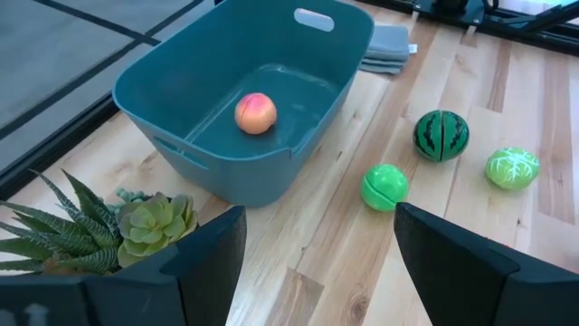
Input: After a top-bottom mirror of this image, would the watermelon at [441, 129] sit in the left or right half?
Output: right
Input: With the camera looking straight north, which compass direction, west or east, leads from the potted succulent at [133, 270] toward the watermelon?
Output: east
Input: If depth is the z coordinate along the optical axis, pointing away from the lens, is the depth of the potted succulent higher than that of the peach?
Output: no
Input: If the robot must leave behind whichever item appears nearer the bottom of the photo, which of the potted succulent or the peach does it take?
Output: the peach
Input: In image coordinates where y increases downward, which object has the bigger y value: the watermelon or the potted succulent?
Output: the potted succulent
Input: If you ran a tape measure from the lens to each object, which of the peach or the potted succulent would give the larger reading?
Output: the peach
